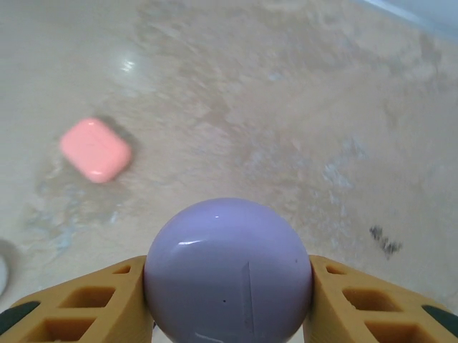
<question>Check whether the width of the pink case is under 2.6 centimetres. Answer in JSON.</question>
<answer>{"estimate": false}</answer>
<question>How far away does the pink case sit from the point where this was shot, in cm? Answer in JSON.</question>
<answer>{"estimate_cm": 24.3}</answer>
